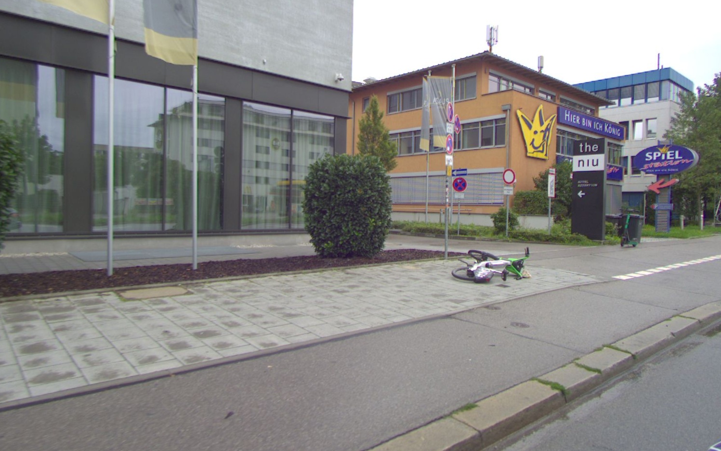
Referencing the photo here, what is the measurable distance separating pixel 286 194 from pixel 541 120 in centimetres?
2063

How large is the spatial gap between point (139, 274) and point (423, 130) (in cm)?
1531

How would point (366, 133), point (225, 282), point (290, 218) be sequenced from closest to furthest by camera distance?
point (225, 282) → point (290, 218) → point (366, 133)

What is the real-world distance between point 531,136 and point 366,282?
2450 centimetres

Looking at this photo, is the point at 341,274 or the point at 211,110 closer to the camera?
the point at 341,274

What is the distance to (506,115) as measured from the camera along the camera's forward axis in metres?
28.4

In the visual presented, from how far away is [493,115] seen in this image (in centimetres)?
2887

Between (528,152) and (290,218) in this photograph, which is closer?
(290,218)

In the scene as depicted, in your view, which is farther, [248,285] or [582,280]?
[582,280]

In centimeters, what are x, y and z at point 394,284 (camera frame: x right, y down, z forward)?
(52, 87, 753)

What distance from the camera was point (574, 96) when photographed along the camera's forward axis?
1474 inches

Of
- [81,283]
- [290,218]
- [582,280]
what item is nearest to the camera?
[81,283]

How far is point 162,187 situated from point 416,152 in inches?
929

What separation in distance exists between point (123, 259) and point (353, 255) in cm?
470

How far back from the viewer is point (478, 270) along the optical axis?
8.29 m

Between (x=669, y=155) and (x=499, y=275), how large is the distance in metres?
20.8

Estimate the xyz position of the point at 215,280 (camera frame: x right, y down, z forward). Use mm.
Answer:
(-2170, 789, 7095)

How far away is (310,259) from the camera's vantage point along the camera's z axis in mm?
10095

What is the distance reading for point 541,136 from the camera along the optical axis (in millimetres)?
29800

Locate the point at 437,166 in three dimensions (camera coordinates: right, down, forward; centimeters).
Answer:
(512, -381, 3208)

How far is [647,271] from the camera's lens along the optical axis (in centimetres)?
1096

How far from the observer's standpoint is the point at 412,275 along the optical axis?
8.43 m

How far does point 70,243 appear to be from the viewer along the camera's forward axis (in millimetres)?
10526
